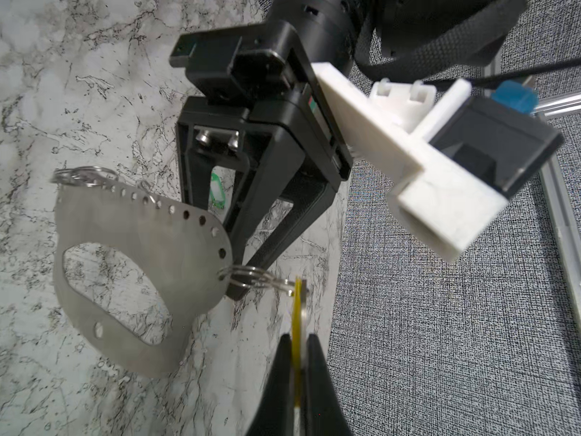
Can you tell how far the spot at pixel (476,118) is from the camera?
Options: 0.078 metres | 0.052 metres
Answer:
0.078 metres
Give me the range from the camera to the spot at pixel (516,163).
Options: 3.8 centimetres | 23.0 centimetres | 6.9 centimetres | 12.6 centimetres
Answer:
6.9 centimetres
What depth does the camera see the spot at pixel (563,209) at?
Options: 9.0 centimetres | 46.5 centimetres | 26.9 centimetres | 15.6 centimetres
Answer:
46.5 centimetres
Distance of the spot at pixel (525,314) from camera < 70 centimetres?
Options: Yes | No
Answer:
Yes
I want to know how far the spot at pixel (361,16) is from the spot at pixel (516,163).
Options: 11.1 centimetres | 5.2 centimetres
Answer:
11.1 centimetres
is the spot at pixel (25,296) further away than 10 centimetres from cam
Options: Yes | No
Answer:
Yes
